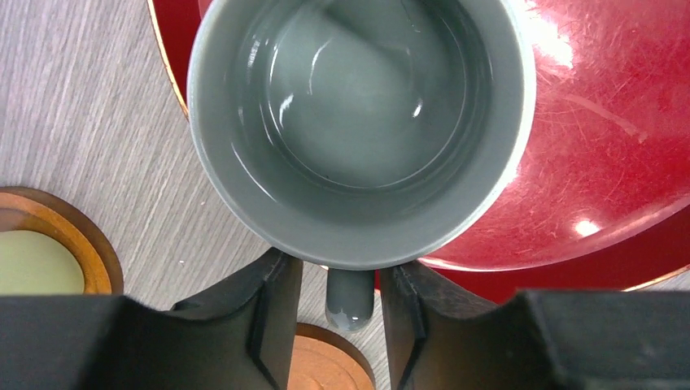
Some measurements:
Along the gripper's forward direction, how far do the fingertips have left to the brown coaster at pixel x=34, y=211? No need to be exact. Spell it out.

four centimetres

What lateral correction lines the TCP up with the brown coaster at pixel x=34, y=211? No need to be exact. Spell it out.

eighteen centimetres left

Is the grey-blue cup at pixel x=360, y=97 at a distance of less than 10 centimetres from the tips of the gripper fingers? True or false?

true

